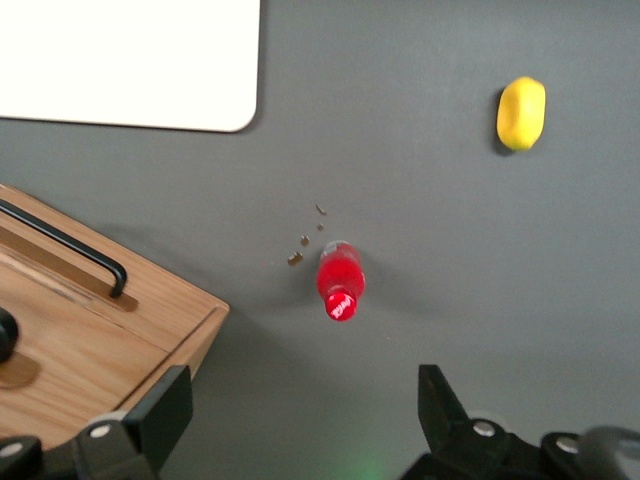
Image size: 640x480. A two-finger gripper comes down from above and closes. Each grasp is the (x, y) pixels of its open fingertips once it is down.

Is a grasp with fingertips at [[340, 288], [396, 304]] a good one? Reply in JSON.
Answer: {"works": false, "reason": "finger_hits_object"}

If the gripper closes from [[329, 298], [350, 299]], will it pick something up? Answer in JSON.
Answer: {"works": false, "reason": "too_narrow"}

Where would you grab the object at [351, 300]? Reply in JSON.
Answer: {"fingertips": [[309, 282], [374, 296]]}

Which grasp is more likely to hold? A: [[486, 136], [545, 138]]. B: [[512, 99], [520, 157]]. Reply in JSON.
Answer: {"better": "A", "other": "finger_hits_object"}

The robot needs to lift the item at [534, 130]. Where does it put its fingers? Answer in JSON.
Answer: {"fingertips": [[489, 118], [546, 113]]}

